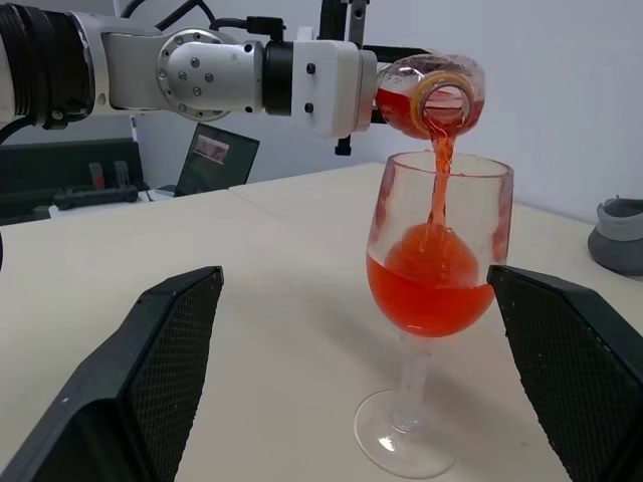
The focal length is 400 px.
Q1. So is the point at (313, 67) further from the camera than 10 cm, would you say?
A1. Yes

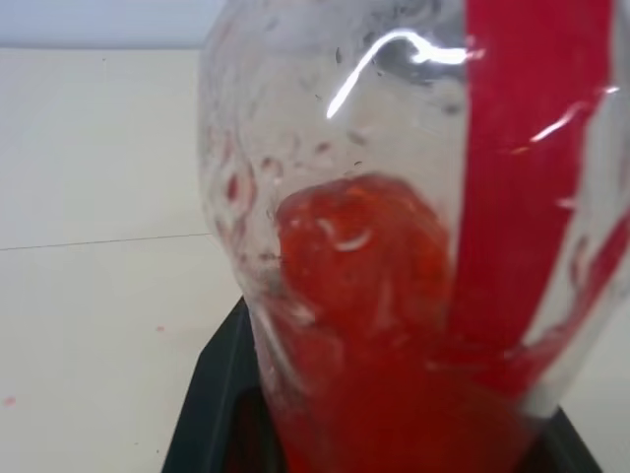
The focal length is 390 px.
Q2. So is the point at (142, 237) further from the camera than 34 cm, would you say?
A2. No

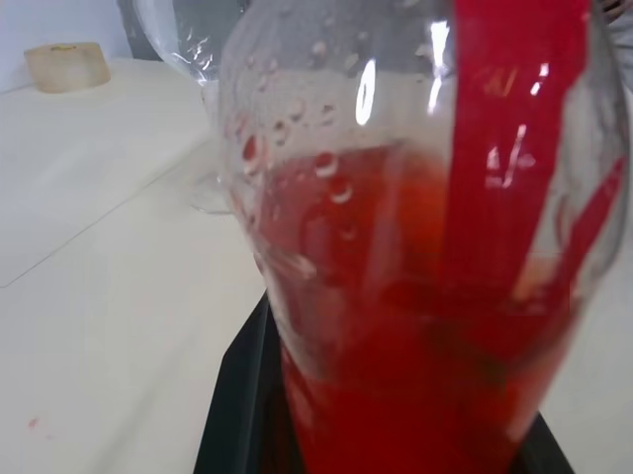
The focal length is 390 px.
Q3. So is the point at (32, 88) further from the camera than 25 cm, would you say?
A3. Yes

